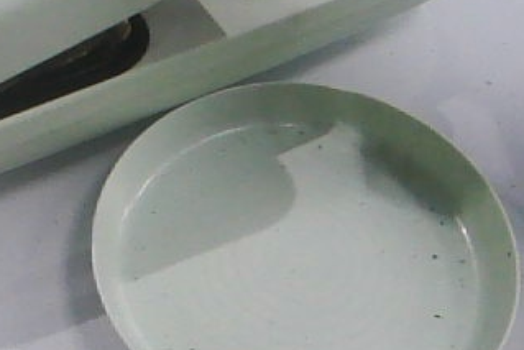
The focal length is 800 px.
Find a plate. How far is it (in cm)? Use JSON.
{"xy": [298, 234], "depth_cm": 36.9}
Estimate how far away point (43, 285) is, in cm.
35.2
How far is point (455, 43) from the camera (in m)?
0.452
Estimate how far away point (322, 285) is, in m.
0.355
